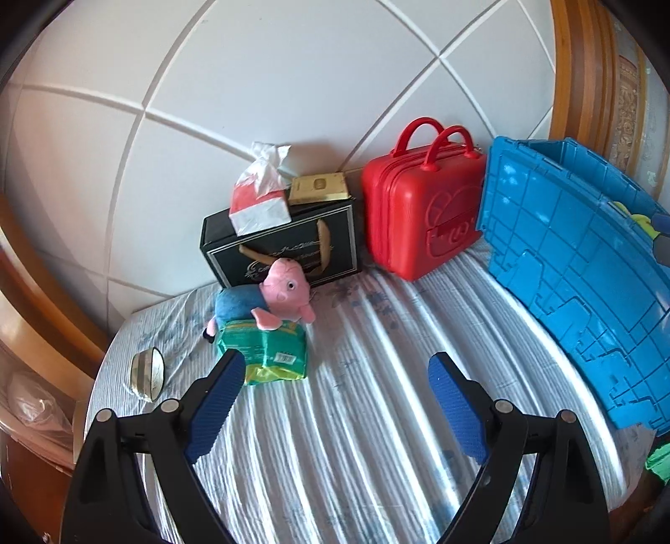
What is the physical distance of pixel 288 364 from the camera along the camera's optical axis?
0.395 m

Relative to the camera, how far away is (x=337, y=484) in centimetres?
28.3

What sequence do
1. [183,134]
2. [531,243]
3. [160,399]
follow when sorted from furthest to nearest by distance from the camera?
[160,399] > [183,134] > [531,243]

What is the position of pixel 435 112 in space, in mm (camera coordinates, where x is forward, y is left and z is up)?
(458, -228, 388)

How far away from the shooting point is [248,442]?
0.336m

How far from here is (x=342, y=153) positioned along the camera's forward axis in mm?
484

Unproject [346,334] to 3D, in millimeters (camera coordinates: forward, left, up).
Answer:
(455, -20, -92)

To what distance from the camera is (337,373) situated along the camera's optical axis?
16.04 inches

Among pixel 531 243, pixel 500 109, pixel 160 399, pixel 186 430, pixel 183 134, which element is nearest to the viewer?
pixel 186 430

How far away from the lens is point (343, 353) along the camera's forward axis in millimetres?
431

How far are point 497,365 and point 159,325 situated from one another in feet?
2.385

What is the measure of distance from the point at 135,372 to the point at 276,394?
285mm

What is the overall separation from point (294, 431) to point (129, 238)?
0.529 metres

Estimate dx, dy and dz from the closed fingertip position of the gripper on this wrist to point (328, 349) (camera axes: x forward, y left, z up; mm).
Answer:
(309, 11, -80)

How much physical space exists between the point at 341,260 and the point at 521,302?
0.393 m

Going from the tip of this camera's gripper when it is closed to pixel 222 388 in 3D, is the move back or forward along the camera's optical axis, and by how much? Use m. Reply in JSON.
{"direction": "back", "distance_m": 0.039}

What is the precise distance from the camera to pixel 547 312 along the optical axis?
0.330 meters

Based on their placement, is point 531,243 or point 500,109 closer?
point 531,243

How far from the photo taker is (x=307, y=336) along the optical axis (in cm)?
46.1

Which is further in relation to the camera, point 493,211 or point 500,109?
point 500,109

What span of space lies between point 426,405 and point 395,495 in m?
0.149

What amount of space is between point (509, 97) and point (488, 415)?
798 millimetres

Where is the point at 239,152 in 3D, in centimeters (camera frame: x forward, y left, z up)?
(41.8, 18.0, 24.9)

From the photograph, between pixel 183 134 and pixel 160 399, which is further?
pixel 160 399

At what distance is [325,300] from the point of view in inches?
20.20

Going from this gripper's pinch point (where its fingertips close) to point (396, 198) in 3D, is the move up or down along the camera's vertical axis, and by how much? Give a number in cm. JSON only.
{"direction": "up", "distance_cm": 16.6}

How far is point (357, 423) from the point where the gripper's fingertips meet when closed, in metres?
0.281
